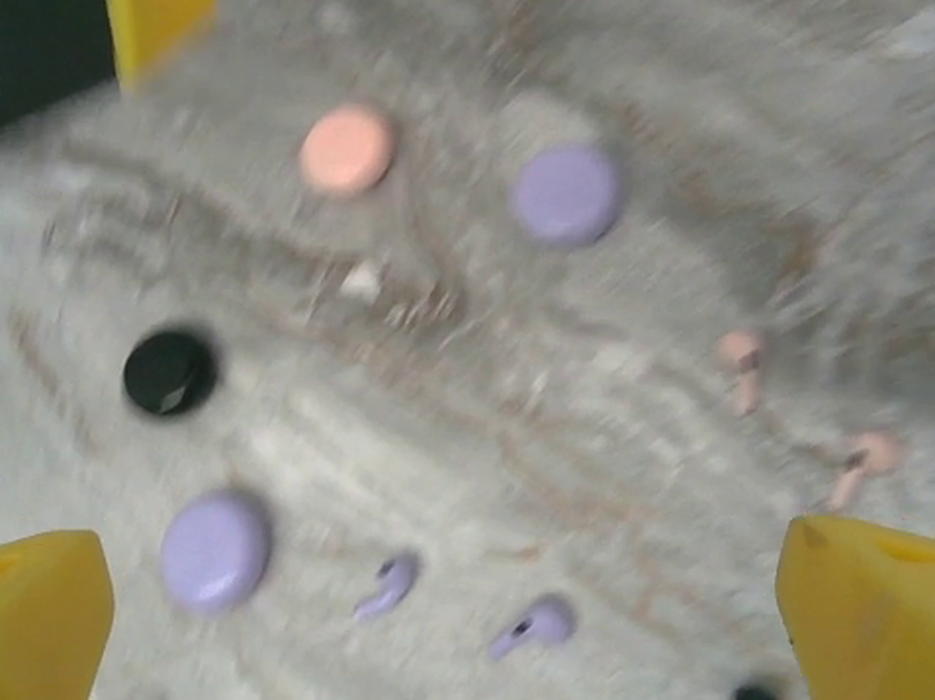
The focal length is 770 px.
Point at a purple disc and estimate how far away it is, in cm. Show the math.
Position in the image: (570, 190)
Edges: (511, 196), (621, 196)
Size in pixels = 621 - 511 = 110 px
Physical size ≈ 4.9 cm
Depth = focal length * physical size / size in pixels = 770 * 4.9 / 110 = 34.3 cm
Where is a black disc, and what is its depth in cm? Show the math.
Position in the image: (173, 368)
Edges: (124, 372), (216, 372)
Size in pixels = 216 - 124 = 92 px
Physical size ≈ 4.9 cm
Depth = focal length * physical size / size in pixels = 770 * 4.9 / 92 = 41.0 cm
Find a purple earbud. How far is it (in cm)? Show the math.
Position in the image: (546, 622)
Edges: (503, 632), (572, 613)
Size in pixels = sqrt((572 - 503)^2 + (632 - 613)^2) = 72 px
Physical size ≈ 2.8 cm
Depth = focal length * physical size / size in pixels = 770 * 2.8 / 72 = 29.9 cm
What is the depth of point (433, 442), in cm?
33.9
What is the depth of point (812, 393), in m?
0.30
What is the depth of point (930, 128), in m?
0.32
